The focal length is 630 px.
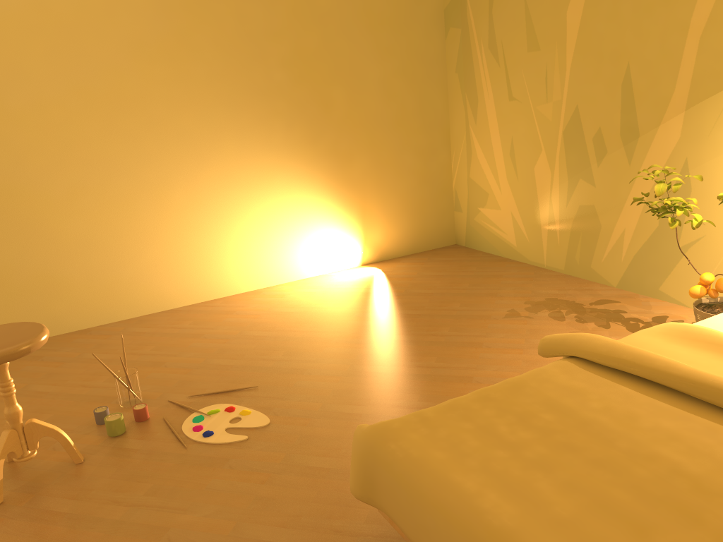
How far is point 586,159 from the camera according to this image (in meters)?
3.77

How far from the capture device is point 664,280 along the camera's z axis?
345 cm

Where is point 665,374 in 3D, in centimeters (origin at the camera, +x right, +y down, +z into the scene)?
(80, 27, 165)

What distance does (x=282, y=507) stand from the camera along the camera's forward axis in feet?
6.63

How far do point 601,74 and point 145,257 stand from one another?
117 inches

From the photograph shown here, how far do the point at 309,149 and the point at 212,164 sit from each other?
697 mm

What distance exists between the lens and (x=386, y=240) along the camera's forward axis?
15.9ft

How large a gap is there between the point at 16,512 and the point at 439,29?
4.07 metres

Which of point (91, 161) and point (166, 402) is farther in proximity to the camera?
point (91, 161)

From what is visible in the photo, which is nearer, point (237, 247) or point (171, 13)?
point (171, 13)

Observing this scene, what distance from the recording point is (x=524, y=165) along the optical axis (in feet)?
13.9

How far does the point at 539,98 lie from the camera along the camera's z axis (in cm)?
400

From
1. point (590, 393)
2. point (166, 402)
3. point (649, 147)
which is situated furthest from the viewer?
point (649, 147)

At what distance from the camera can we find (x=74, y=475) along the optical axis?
7.61ft

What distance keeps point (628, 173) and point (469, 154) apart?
145 centimetres

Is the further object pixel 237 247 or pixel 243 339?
pixel 237 247

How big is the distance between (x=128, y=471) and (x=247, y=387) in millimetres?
710

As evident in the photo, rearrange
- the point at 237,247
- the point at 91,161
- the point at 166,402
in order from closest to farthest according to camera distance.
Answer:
the point at 166,402 < the point at 91,161 < the point at 237,247

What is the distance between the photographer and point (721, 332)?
193 cm

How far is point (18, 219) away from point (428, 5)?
10.3 feet

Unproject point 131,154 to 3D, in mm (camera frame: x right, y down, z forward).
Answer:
(-1414, -714, 3851)

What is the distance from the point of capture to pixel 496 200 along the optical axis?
4.59 metres

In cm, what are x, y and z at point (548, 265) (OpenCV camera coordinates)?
(127, -4, 425)
